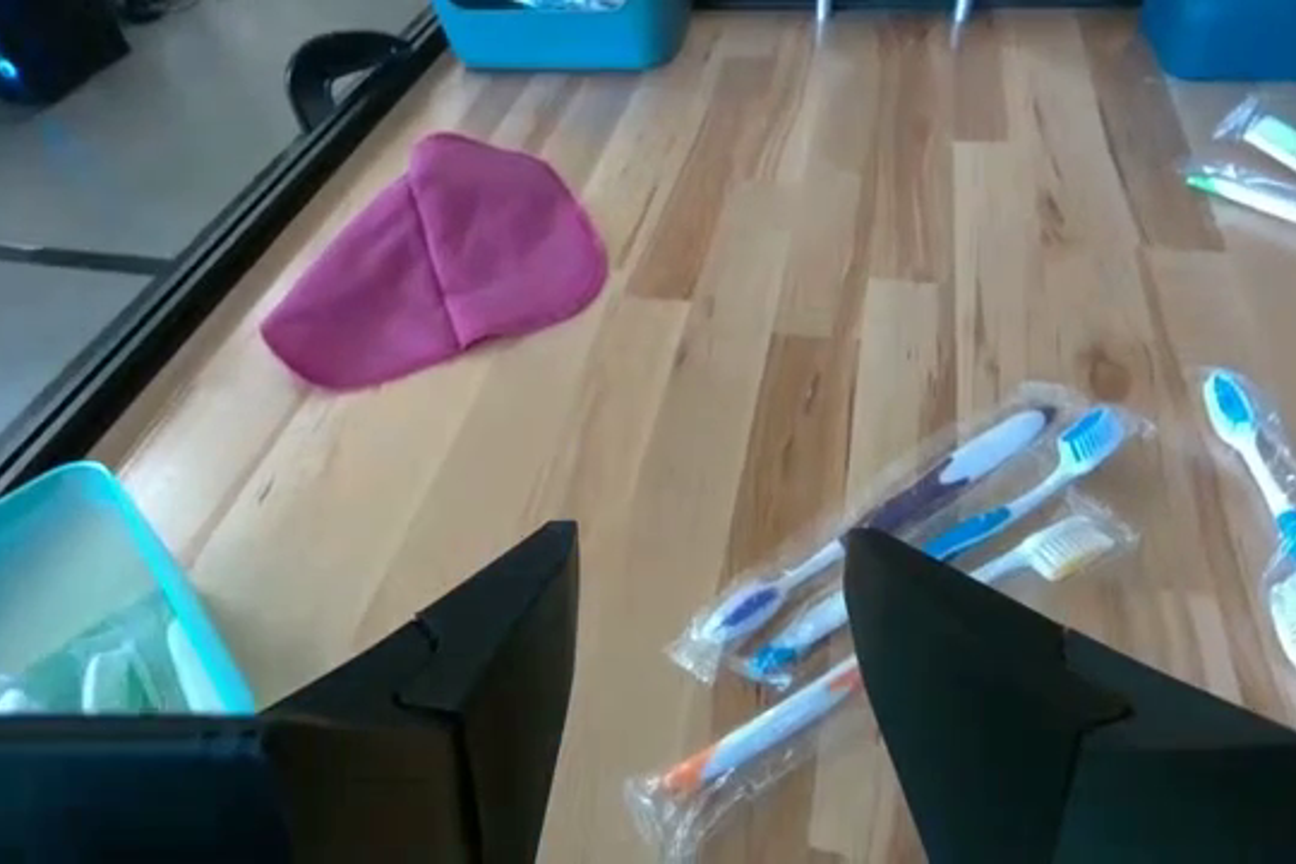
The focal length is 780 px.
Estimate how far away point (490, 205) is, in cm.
46.7
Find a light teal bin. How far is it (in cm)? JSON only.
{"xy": [615, 39], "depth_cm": 57.0}
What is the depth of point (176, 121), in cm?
278.2
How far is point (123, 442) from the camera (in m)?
0.383
